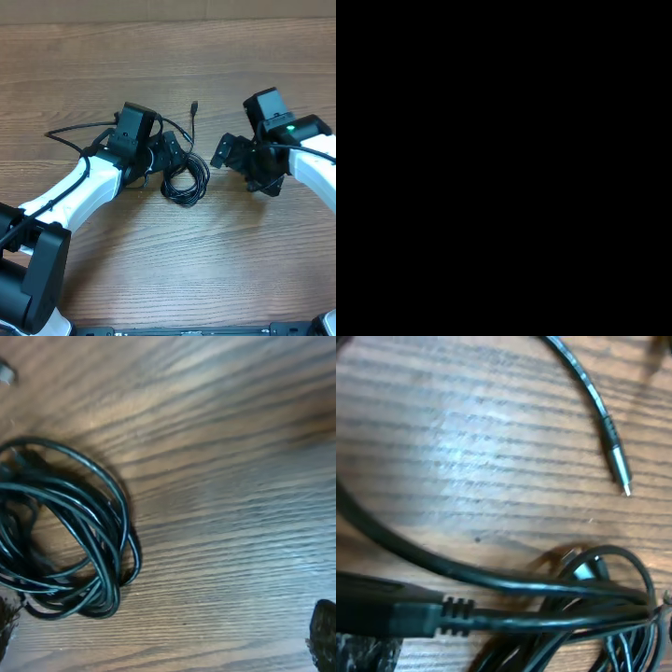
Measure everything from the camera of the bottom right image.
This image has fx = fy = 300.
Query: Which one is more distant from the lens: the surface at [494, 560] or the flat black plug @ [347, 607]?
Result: The surface at [494, 560]
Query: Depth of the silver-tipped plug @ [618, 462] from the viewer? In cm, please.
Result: Roughly 15.5 cm
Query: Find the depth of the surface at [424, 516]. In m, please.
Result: Roughly 0.129 m
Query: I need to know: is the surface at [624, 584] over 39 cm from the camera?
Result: Nope
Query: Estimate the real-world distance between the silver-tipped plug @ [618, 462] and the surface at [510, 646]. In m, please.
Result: Roughly 0.107 m
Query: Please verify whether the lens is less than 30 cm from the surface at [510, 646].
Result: Yep
